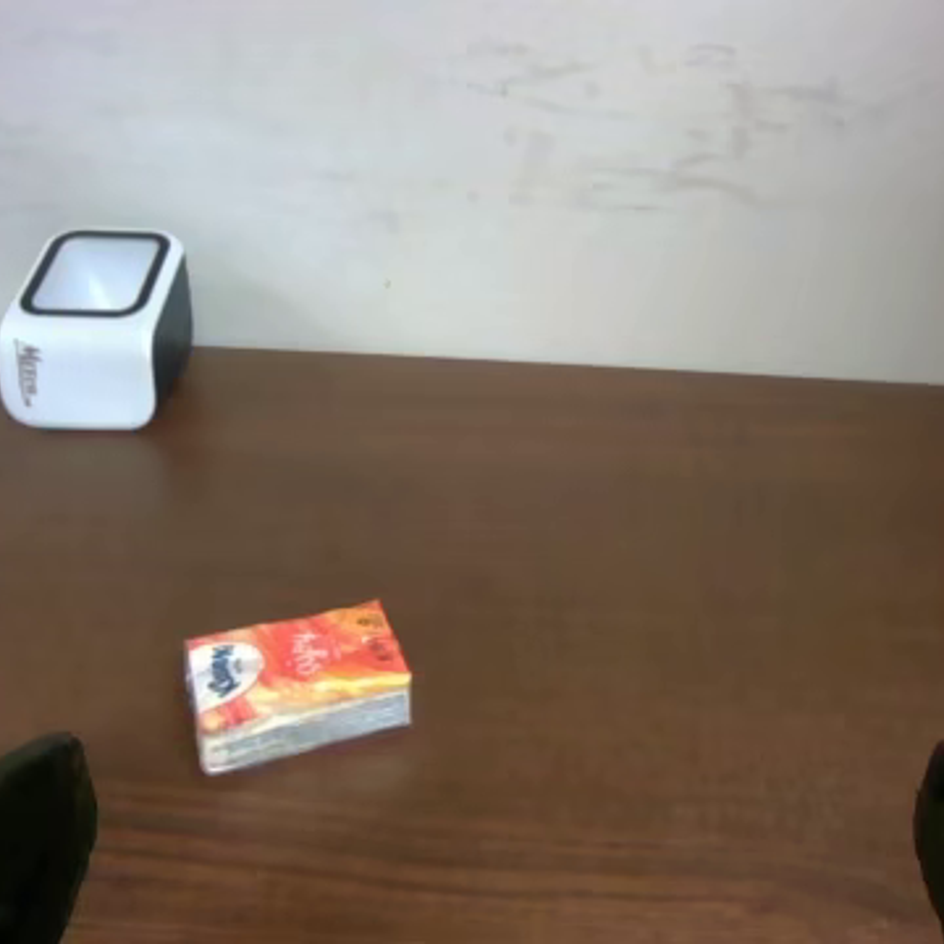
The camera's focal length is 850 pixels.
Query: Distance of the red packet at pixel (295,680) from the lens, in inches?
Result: 11.7
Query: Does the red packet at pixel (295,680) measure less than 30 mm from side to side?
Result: No
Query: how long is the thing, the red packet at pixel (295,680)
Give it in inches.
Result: 2.8
